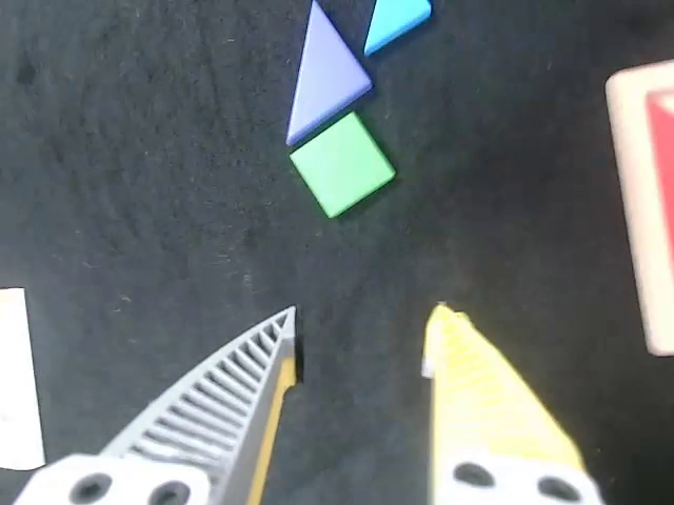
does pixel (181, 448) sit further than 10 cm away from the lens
Nope.
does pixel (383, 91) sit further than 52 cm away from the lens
Nope.
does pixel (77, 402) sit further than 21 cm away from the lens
Yep.
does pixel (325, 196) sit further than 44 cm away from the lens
Nope.
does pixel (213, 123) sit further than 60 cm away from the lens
Nope.
